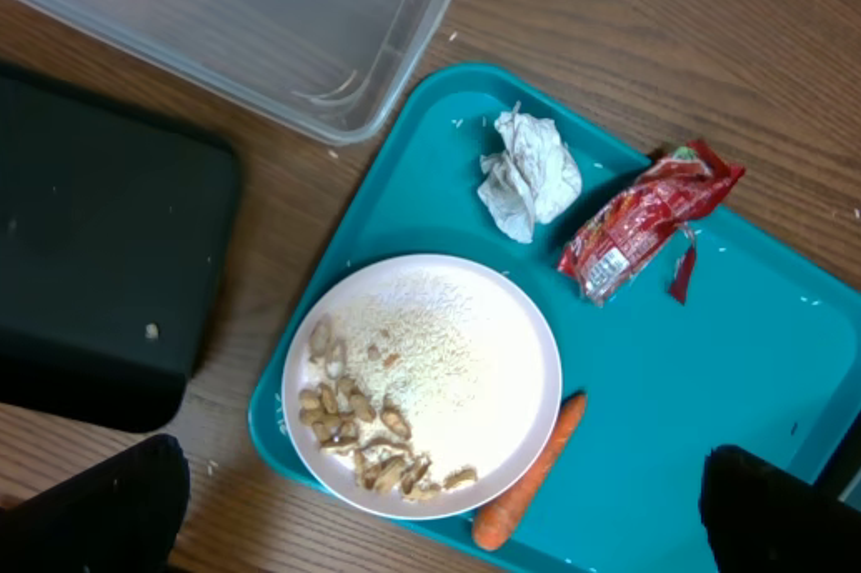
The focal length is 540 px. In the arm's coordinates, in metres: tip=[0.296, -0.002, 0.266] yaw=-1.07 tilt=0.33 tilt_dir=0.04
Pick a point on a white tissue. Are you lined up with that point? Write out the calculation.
White tissue: pixel (532, 187)
Where the gripper would land: (384, 265)
Gap right in the picture: about 0.088 m
Gap up in the picture: about 0.049 m
Picture right, in the arm's axes = (cos(yaw), sin(yaw)) = (cos(-1.07), sin(-1.07)) = (0.480, -0.877)
Picture up, in the arm's axes = (-sin(yaw), cos(yaw)) = (0.877, 0.480)
Move = gap right * picture right + gap up * picture up = 0.088 * (0.480, -0.877) + 0.049 * (0.877, 0.480) = (0.085, -0.054) m
New position = tip + move = (0.296, -0.002) + (0.085, -0.054) = (0.381, -0.056) m
Distance to move = sqrt(0.085^2 + (-0.054)^2) = 0.101 m
Lined up (within 0.02 m)? 0.101 >= 0.02, so no
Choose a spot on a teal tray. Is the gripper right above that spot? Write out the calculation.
Teal tray: pixel (746, 367)
Where the gripper would land: (384, 265)
Gap right in the picture: about 0.274 m
Gap up in the picture: about -0.085 m
Picture right, in the arm's axes = (cos(yaw), sin(yaw)) = (cos(-1.07), sin(-1.07)) = (0.480, -0.877)
Picture up, in the arm's axes = (-sin(yaw), cos(yaw)) = (0.877, 0.480)
Move = gap right * picture right + gap up * picture up = 0.274 * (0.480, -0.877) + (-0.085) * (0.877, 0.480) = (0.057, -0.281) m
New position = tip + move = (0.296, -0.002) + (0.057, -0.281) = (0.353, -0.283) m
Distance to move = sqrt(0.057^2 + (-0.281)^2) = 0.287 m
Lined up (within 0.02 m)? 0.287 >= 0.02, so no
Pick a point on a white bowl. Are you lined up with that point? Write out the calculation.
White bowl: pixel (517, 332)
Where the gripper would land: (384, 265)
Gap right in the picture: about 0.089 m
Gap up in the picture: about -0.049 m
Picture right, in the arm's axes = (cos(yaw), sin(yaw)) = (cos(-1.07), sin(-1.07)) = (0.480, -0.877)
Picture up, in the arm's axes = (-sin(yaw), cos(yaw)) = (0.877, 0.480)
Move = gap right * picture right + gap up * picture up = 0.089 * (0.480, -0.877) + (-0.049) * (0.877, 0.480) = (0.000, -0.102) m
New position = tip + move = (0.296, -0.002) + (0.000, -0.102) = (0.296, -0.104) m
Distance to move = sqrt(0.000^2 + (-0.102)^2) = 0.102 m
Lined up (within 0.02 m)? 0.102 >= 0.02, so no
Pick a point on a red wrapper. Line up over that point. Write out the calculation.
Red wrapper: pixel (675, 192)
Where the gripper would land: (384, 265)
Gap right in the picture: about 0.186 m
Gap up in the picture: about 0.046 m
Picture right, in the arm's axes = (cos(yaw), sin(yaw)) = (cos(-1.07), sin(-1.07)) = (0.480, -0.877)
Picture up, in the arm's axes = (-sin(yaw), cos(yaw)) = (0.877, 0.480)
Move = gap right * picture right + gap up * picture up = 0.186 * (0.480, -0.877) + 0.046 * (0.877, 0.480) = (0.130, -0.141) m
New position = tip + move = (0.296, -0.002) + (0.130, -0.141) = (0.426, -0.143) m
Distance to move = sqrt(0.130^2 + (-0.141)^2) = 0.192 m
Lined up already (within 0.02 m)? 0.192 >= 0.02, so no
